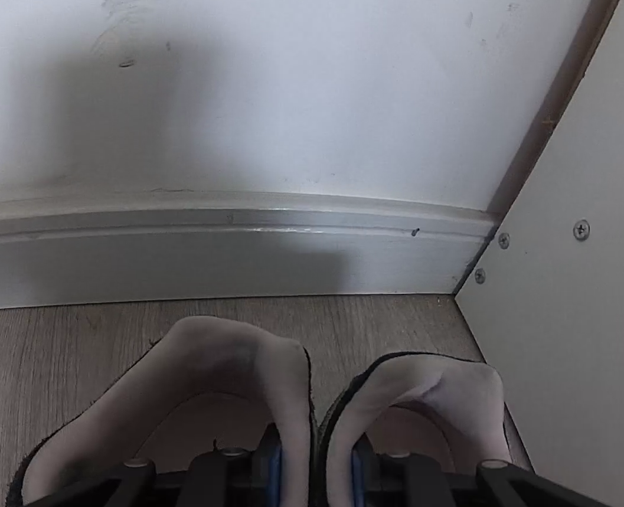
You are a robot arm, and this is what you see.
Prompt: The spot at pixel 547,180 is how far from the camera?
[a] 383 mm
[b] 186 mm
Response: b

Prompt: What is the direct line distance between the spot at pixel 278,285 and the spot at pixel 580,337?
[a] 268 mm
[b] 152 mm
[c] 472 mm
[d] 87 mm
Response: b

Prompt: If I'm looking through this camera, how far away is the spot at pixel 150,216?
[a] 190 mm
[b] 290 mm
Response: a

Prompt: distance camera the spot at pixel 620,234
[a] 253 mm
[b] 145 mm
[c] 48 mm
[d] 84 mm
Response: b

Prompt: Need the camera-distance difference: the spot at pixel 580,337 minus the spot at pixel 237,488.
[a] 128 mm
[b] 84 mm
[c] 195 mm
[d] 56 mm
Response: b

